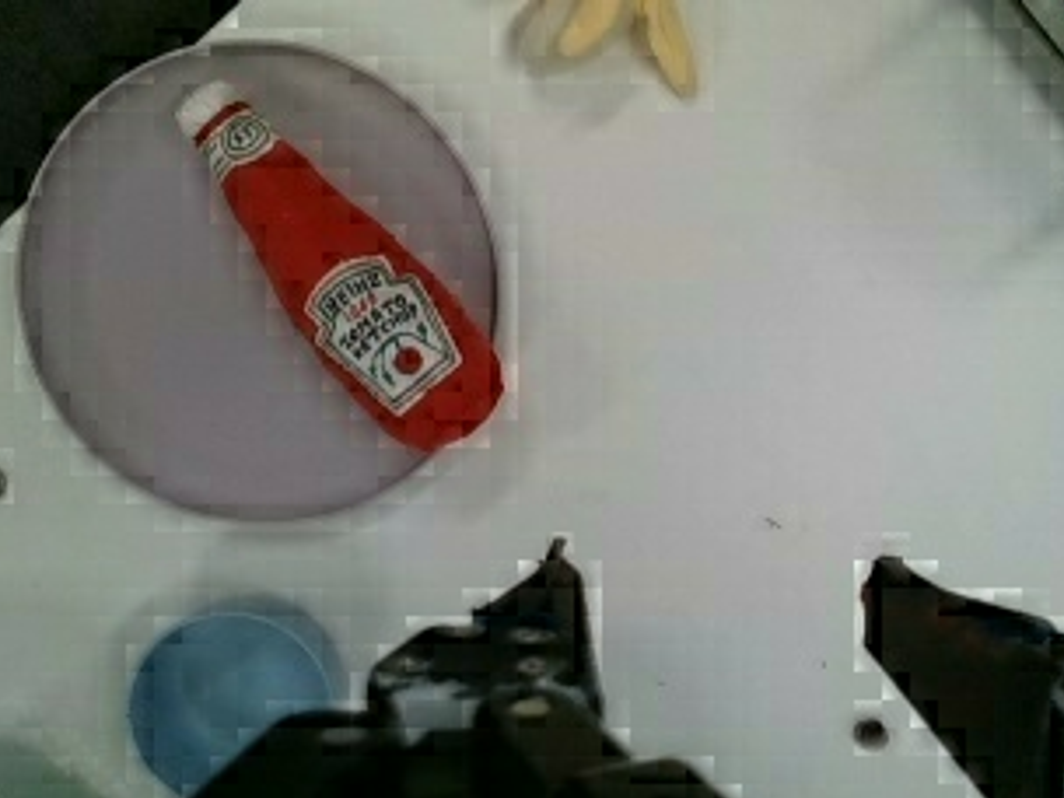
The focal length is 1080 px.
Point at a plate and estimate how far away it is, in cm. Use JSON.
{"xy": [113, 351], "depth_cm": 52.5}
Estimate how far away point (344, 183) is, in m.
0.543
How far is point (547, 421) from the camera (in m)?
0.547
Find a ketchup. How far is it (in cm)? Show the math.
Position in the image: (348, 292)
Edges: (179, 122), (479, 421)
Span in the image = √((479 − 179)² + (421 − 122)²) = 424 px
Actual span ≈ 20.7 cm
Distance = focal length × actual span / span in the image = 1080 × 20.7 / 424 = 52.7 cm
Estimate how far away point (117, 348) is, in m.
0.525
